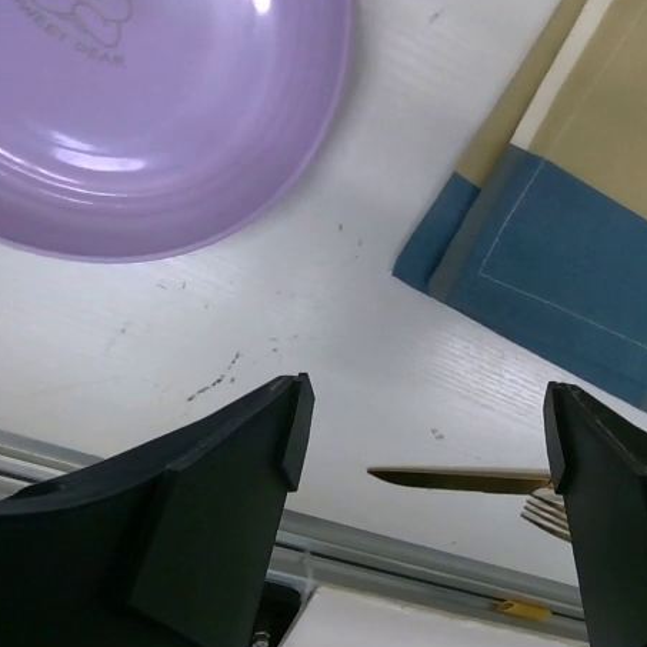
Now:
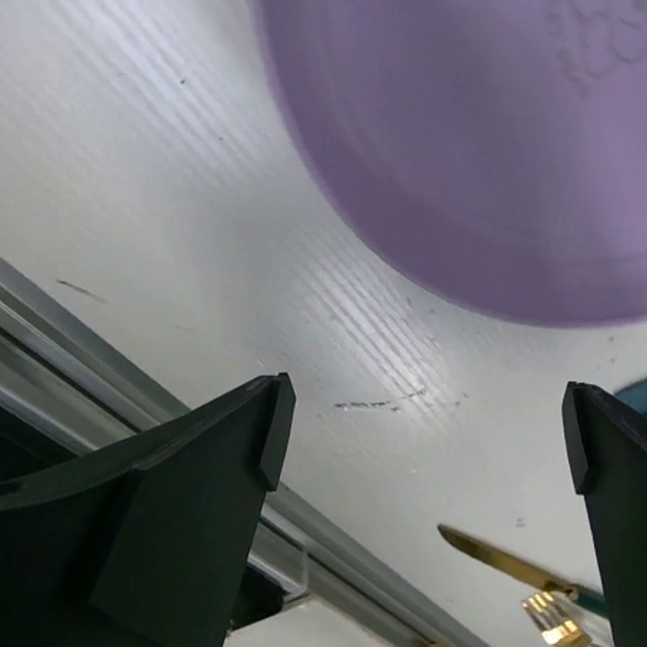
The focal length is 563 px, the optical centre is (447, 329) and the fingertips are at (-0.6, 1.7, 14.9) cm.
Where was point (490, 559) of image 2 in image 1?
[447, 483]
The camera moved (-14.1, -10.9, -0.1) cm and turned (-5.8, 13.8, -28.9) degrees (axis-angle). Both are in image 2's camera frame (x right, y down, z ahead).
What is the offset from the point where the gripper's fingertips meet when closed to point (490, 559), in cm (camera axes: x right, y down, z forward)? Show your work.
Match in image 1: (447, 483)
Lens distortion: small
Without the rotation = (447, 483) rotated by (5.8, -13.8, 28.9) degrees = (253, 377)
Disparity in x = 253 - 490 = -237 px
Pixels from centre = 253 - 447 = -194 px
Depth = (focal length × move right - pixels from centre × move ahead) / disparity = (563 × (-14.1) - (-194) × (-0.1)) / (-237) = (-7938.3 - 19.4) / (-237) = -7957.7 / (-237) = 33.6 cm
Right of the camera = (x - centre x) × depth / focal length = (490 - 447) × 33.6 / 563 = 2.6 cm
Down from the camera = (y - centre y) × depth / focal length = (559 - 329) × 33.6 / 563 = 13.7 cm
Offset = (right, down, depth) - fingertips = (2.6, 13.7, 33.6) - (-0.6, 1.7, 14.9) = (3.2, 12.0, 18.7) cm
Between the fingers? no
